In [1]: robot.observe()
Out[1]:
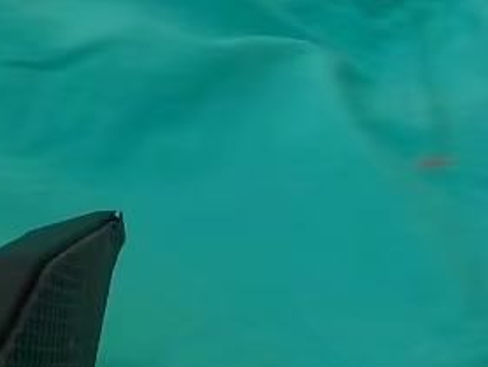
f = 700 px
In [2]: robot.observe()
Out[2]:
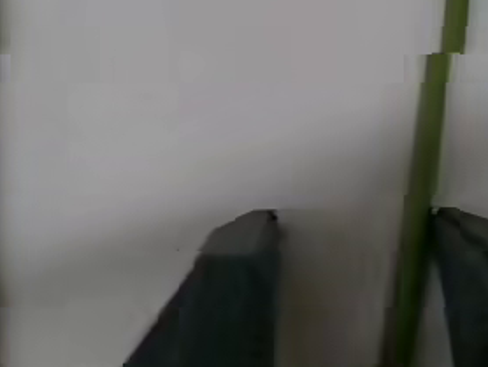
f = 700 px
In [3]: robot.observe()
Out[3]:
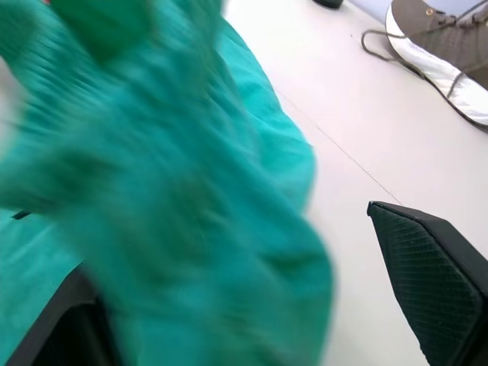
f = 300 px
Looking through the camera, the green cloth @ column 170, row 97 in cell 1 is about 8.1 inches away.
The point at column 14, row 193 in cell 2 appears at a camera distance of 4.4 inches.
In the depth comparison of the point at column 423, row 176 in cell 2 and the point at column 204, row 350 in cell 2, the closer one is the point at column 204, row 350 in cell 2.
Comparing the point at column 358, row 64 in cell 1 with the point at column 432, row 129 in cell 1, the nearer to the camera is the point at column 432, row 129 in cell 1.
